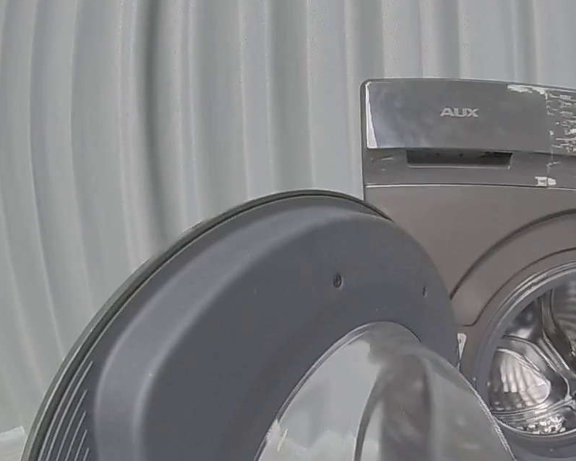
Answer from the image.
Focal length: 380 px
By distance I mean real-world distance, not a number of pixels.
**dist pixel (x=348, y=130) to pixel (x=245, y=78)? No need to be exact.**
29 centimeters

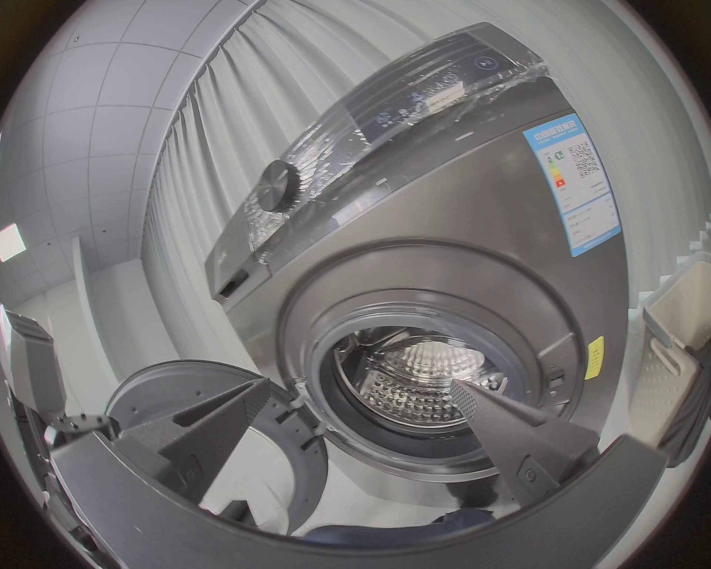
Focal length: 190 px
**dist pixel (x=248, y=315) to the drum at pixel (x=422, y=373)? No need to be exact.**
47 centimeters

